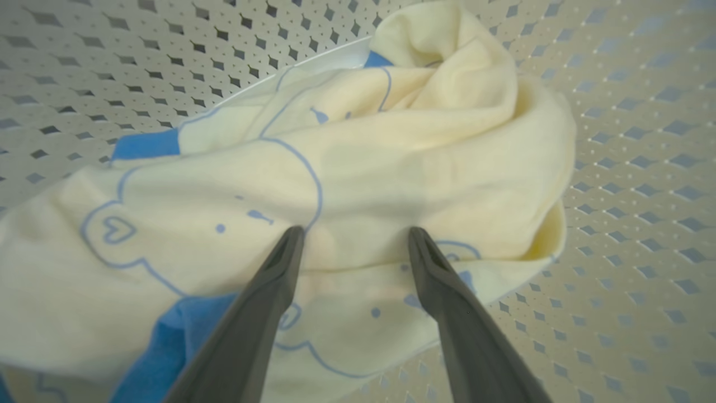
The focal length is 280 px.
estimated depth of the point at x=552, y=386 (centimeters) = 13
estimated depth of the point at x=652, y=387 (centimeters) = 10
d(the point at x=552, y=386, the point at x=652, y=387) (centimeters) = 4
